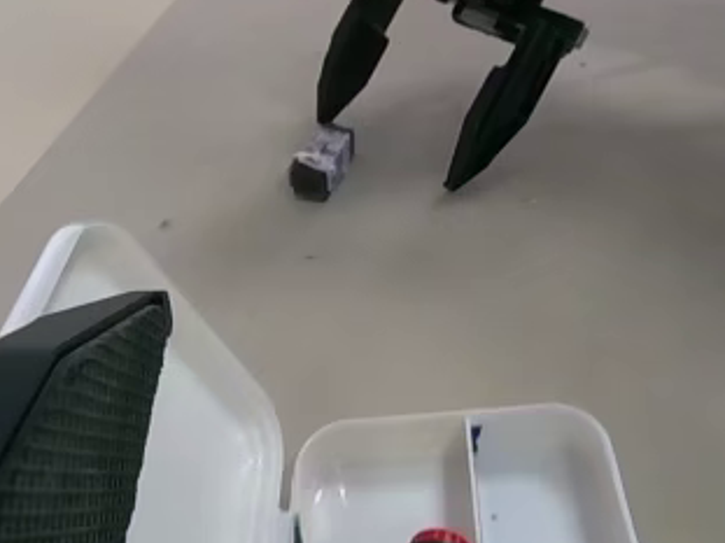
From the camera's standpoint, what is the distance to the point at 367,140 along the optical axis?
41.9cm

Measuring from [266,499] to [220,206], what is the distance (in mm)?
178

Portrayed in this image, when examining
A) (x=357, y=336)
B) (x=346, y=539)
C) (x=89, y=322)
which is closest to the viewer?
(x=89, y=322)

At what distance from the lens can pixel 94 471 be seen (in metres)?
0.08

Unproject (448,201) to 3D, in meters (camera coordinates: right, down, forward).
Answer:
(0.035, -0.028, 0.372)

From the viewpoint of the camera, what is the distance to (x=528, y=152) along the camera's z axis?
1.299 ft

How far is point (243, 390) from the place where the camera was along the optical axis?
248mm

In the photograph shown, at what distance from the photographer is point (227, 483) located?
0.754 feet

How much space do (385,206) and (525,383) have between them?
0.12 m

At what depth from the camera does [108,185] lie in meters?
0.42

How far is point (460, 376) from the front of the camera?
29.3 centimetres

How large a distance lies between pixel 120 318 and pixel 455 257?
0.839 feet

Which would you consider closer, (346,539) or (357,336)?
(346,539)

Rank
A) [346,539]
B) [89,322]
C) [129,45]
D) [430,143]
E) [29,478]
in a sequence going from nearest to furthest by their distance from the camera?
[29,478], [89,322], [346,539], [430,143], [129,45]

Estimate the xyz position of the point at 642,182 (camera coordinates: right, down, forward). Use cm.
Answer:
(11.3, -3.6, 36.7)

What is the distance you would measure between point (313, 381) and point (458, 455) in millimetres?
60

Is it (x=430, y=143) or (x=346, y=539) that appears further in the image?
(x=430, y=143)

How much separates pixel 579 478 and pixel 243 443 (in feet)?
0.30

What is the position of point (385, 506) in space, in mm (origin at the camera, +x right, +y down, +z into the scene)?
(6, 65, 253)

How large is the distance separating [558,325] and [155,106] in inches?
10.19

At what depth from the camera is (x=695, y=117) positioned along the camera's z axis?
0.40 metres

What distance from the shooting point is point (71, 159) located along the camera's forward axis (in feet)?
1.44

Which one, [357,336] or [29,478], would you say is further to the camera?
[357,336]
